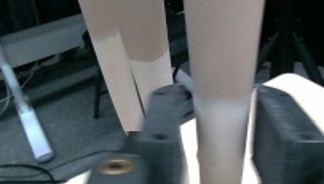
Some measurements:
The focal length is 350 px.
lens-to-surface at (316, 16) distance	1.41 meters
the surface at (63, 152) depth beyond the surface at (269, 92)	1.38 meters
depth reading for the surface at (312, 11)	1.42 meters
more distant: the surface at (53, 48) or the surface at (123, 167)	the surface at (53, 48)
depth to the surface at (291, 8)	1.39 meters
